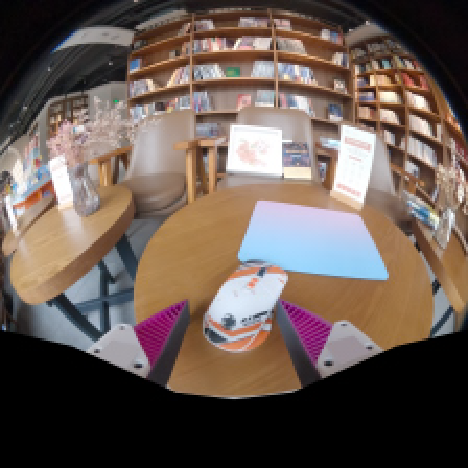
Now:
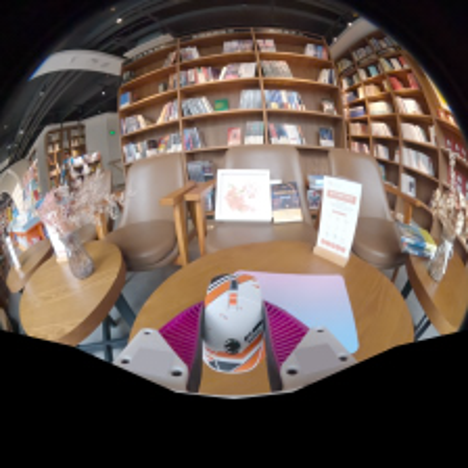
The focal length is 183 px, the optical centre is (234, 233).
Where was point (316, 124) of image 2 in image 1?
[326, 100]
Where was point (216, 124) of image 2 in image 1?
[226, 90]
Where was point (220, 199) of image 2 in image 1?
[232, 152]
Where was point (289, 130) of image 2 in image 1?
[299, 101]
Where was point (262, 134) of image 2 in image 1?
[272, 102]
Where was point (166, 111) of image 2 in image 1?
[176, 75]
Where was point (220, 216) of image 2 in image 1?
[231, 167]
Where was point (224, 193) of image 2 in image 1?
[236, 146]
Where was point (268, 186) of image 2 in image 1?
[280, 144]
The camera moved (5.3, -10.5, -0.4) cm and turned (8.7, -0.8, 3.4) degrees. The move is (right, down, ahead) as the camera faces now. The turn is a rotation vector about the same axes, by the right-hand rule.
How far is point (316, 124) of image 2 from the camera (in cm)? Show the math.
Match in image 1: (326, 100)
Lens distortion: too large to triangulate
Depth: about 165.9 cm
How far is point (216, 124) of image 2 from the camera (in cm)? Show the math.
Match in image 1: (226, 90)
Lens distortion: too large to triangulate
Depth: about 180.3 cm
